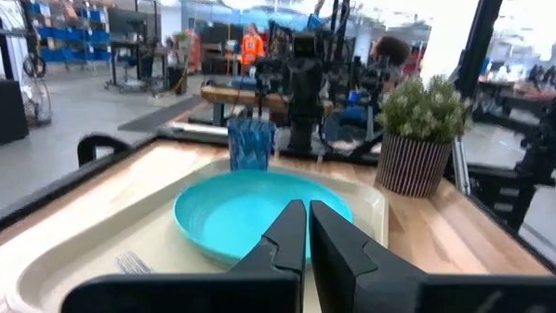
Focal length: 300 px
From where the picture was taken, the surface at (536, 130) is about 0.71 meters away.
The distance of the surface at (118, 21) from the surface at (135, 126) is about 2.51 meters.
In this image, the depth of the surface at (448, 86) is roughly 0.57 meters.
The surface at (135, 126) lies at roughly 3.63 meters from the camera.
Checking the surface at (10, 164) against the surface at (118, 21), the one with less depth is the surface at (10, 164).
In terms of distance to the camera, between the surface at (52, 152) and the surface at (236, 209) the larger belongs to the surface at (52, 152).
